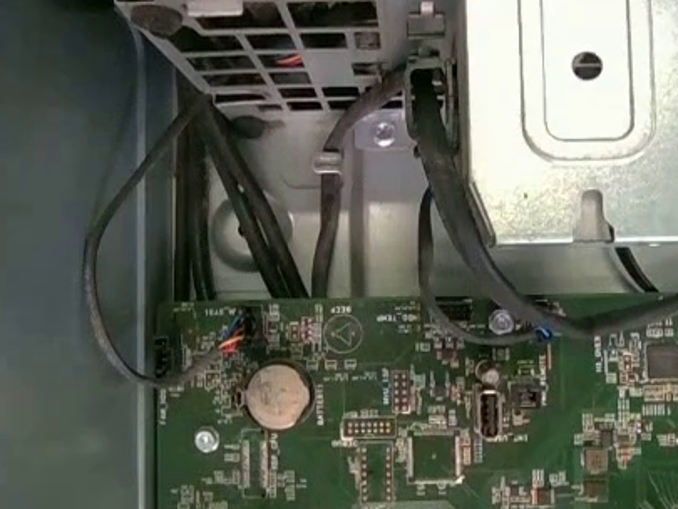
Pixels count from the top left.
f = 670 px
Q: Does the camera see the metal drive cage at pixel [578, 54] at a greater distance than point [42, 230]?
A: Nope.
Q: Depth of point [672, 407] from the viewer? Answer in a sentence.
A: It's roughly 200 mm from the lens.
Q: Can you tell how far point [561, 262] is from the camera? Tell me briefly.
A: Somewhere near 221 mm.
